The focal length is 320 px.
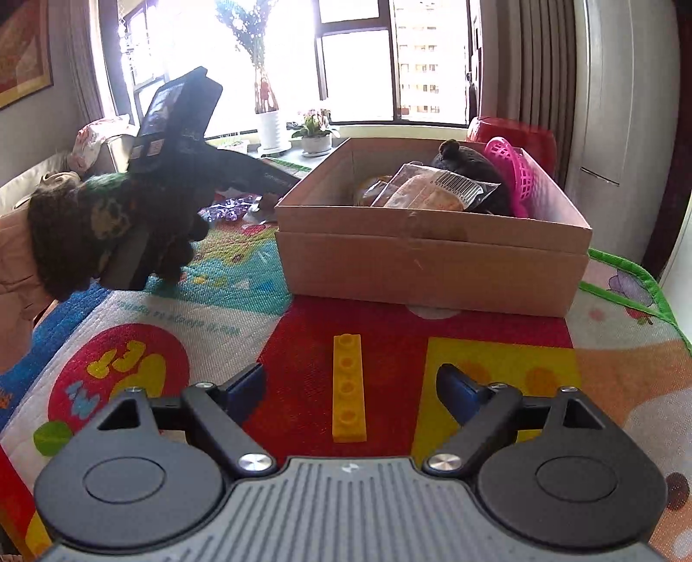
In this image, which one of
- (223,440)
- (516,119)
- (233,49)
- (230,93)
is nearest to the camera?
(223,440)

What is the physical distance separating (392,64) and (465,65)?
2.101ft

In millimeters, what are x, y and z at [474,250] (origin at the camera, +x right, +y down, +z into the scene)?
(73, -24, 179)

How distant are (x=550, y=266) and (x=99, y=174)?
1.905 meters

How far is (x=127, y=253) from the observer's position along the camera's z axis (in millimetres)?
194

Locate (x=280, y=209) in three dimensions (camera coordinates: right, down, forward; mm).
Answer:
(-43, -51, 193)

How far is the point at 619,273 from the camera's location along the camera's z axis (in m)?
0.217

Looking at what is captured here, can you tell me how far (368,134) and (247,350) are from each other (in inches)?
114.93

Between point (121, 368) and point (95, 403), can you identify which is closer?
point (95, 403)

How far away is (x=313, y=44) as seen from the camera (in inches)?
91.96

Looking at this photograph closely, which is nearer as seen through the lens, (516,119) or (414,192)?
(414,192)

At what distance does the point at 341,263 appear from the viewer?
0.676 ft

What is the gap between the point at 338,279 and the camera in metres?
0.215

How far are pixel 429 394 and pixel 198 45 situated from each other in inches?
154.67

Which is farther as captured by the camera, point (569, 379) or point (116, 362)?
point (116, 362)

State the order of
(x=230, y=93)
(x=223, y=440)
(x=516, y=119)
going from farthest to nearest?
(x=230, y=93) > (x=516, y=119) > (x=223, y=440)

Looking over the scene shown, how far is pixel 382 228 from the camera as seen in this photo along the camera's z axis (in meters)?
0.185

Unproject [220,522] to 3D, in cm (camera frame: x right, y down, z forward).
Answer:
(-2.1, 3.7, 3.9)

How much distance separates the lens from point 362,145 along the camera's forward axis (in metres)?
0.332

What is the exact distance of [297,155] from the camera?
8.631 feet

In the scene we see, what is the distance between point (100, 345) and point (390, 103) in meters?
3.028

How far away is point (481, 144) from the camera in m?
0.302

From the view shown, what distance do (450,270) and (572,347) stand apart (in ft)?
0.315
